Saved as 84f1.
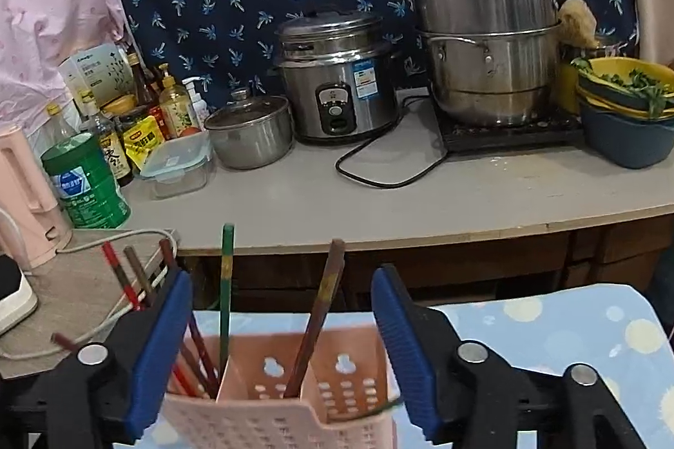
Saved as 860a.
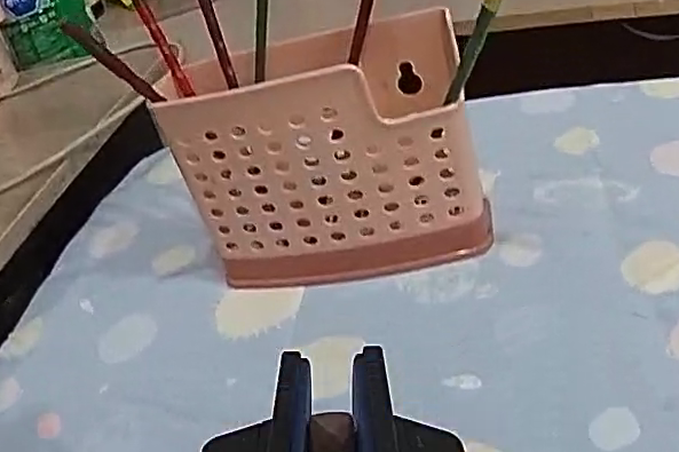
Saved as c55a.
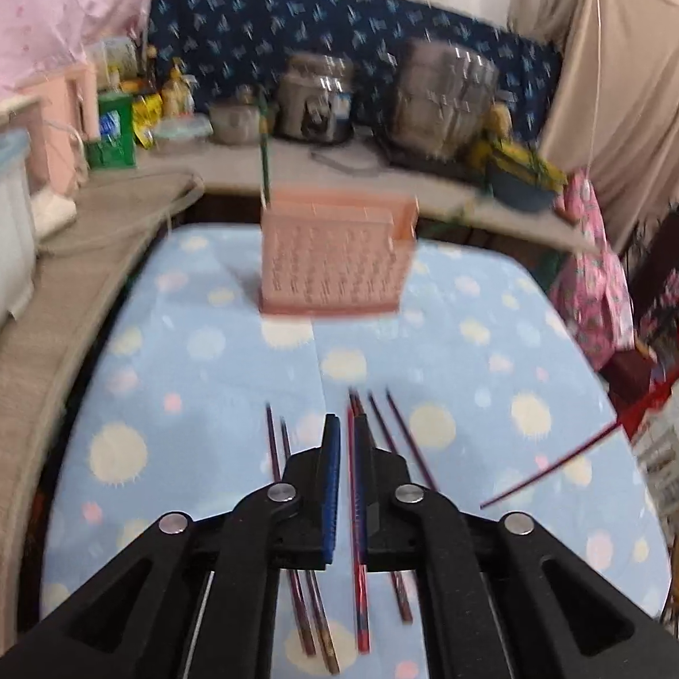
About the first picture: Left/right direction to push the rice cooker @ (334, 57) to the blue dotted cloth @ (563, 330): right.
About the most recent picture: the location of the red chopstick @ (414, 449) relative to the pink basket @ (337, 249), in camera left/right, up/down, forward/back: 7.7 cm right, 20.8 cm down and 5.1 cm back
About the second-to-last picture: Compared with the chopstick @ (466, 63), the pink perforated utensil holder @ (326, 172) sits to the left in the photo.
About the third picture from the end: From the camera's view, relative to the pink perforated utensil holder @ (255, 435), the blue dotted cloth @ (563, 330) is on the right.
